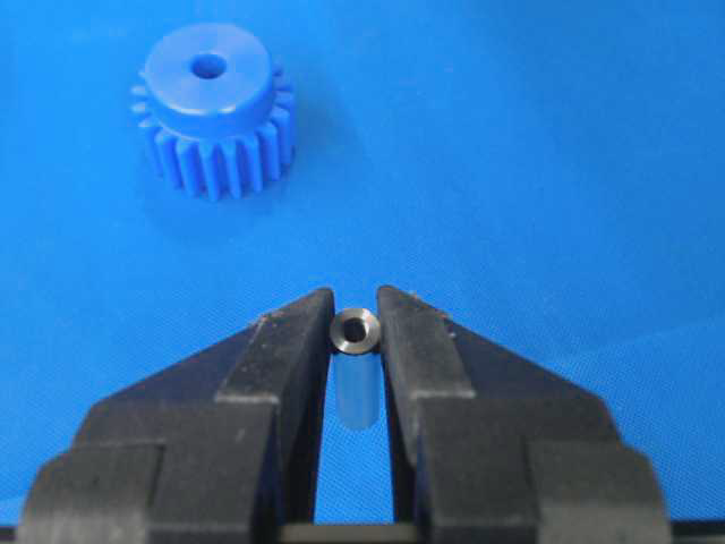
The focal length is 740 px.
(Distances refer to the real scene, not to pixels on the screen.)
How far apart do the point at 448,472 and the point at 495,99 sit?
0.940 ft

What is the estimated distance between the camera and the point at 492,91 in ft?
1.124

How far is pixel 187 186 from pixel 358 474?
0.436 ft

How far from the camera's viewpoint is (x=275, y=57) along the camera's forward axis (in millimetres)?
348

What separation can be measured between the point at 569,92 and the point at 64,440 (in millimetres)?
262

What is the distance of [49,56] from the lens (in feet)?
1.122

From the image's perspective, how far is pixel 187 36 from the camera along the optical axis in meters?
0.289

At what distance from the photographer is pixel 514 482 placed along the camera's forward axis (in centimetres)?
7.8

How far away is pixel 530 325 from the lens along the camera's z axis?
0.911 feet

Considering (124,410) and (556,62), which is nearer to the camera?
(124,410)

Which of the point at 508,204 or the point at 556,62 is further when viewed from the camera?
the point at 556,62

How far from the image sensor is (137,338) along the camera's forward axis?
0.268 m

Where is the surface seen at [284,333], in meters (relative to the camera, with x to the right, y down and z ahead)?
(-0.012, 0.009, 0.123)

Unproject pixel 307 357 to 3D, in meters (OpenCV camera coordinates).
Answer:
(-0.008, 0.012, 0.121)

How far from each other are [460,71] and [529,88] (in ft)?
0.109

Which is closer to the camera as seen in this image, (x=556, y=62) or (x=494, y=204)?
(x=494, y=204)

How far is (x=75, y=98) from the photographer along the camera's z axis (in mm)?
329
